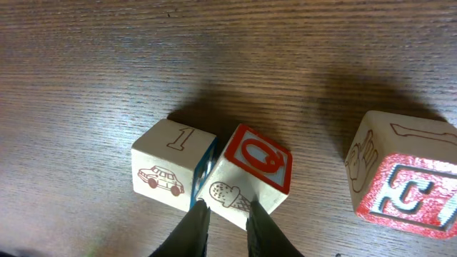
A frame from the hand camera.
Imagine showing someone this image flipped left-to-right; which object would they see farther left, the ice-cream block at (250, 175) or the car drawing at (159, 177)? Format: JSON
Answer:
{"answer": "the ice-cream block"}
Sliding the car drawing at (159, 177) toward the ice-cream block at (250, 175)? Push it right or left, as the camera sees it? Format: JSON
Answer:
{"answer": "right"}
